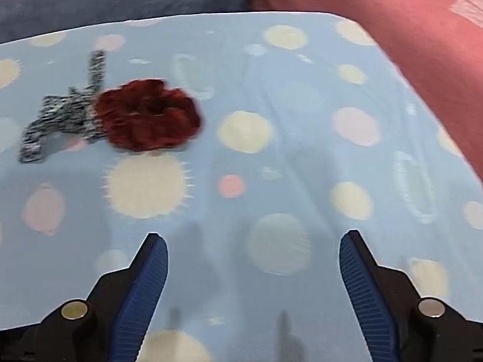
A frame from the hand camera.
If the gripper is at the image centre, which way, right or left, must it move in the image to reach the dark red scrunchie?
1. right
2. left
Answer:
2. left
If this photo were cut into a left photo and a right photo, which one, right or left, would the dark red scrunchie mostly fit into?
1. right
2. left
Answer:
2. left
